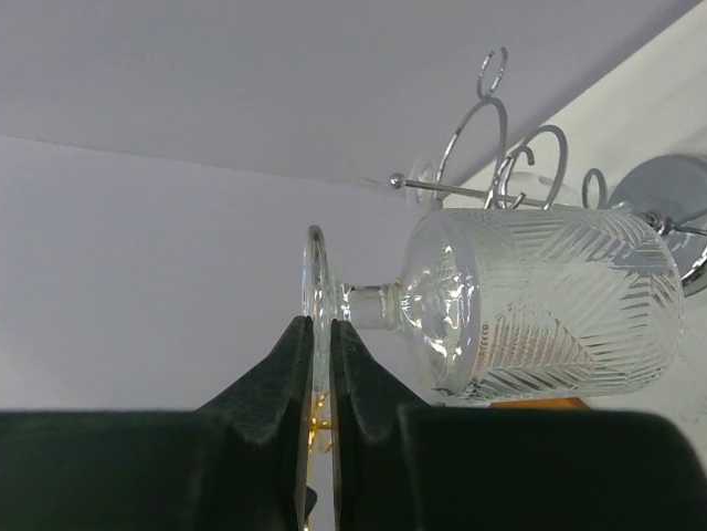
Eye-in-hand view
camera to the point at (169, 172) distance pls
Approximately 85.0 cm
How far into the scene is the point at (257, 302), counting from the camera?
Approximately 84.7 cm
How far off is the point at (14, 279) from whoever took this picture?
Approximately 72.8 cm
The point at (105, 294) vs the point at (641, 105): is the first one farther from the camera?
Yes
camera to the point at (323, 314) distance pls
Approximately 14.9 cm
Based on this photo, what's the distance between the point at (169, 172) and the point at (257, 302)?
Approximately 28.5 cm
